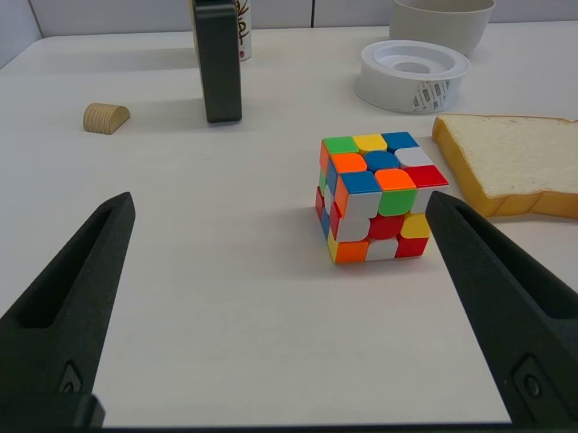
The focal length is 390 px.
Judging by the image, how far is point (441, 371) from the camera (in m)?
0.193

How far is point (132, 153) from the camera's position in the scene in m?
0.323

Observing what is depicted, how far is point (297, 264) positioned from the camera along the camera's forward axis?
23.8 centimetres

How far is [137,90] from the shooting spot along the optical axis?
418 millimetres

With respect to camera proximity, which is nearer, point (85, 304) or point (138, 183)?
point (85, 304)

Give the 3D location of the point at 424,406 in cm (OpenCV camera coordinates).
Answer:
(6.0, 8.5, 18.0)

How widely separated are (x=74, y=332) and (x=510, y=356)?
90 millimetres

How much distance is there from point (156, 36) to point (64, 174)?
34.6 cm

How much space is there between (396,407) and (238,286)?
3.92 inches

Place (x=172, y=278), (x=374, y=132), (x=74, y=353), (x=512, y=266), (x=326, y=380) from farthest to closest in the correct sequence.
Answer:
(x=374, y=132) > (x=172, y=278) > (x=326, y=380) > (x=512, y=266) > (x=74, y=353)

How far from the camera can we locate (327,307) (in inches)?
8.51

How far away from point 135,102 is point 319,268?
0.284m

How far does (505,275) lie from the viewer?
0.090 metres

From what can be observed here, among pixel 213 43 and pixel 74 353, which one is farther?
pixel 213 43

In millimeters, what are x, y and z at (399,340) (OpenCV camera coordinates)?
(55, 63, 204)

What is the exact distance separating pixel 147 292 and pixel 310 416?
0.362 feet

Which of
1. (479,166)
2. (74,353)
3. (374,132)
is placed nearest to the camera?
(74,353)

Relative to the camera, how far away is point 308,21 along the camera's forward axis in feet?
1.863

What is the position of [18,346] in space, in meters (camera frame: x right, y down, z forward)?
(-0.048, 0.023, 0.064)

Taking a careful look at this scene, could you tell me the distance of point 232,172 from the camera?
30.6 cm

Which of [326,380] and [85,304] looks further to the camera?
[326,380]

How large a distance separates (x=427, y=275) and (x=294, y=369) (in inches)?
3.88

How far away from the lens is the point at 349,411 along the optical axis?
0.579 feet
